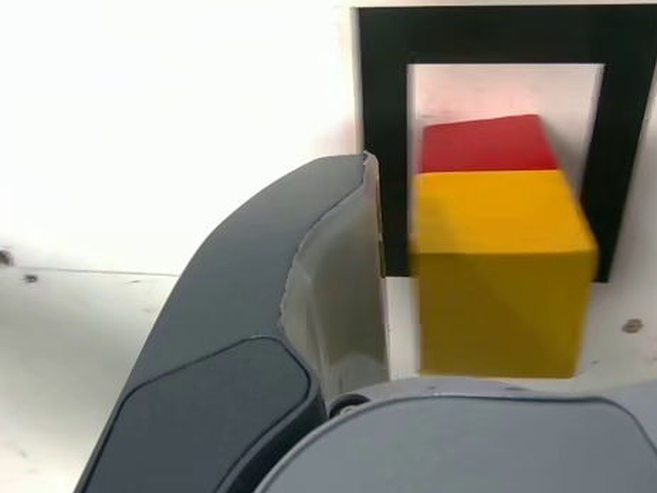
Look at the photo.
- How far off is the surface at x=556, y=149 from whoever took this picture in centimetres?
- 18.6cm.
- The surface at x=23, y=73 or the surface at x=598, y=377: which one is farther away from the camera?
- The surface at x=598, y=377.
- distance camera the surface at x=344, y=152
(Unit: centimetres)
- 20.0cm.
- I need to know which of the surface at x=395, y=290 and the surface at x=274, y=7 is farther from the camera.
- The surface at x=395, y=290.
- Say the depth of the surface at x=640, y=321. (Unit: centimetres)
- 22.1cm.
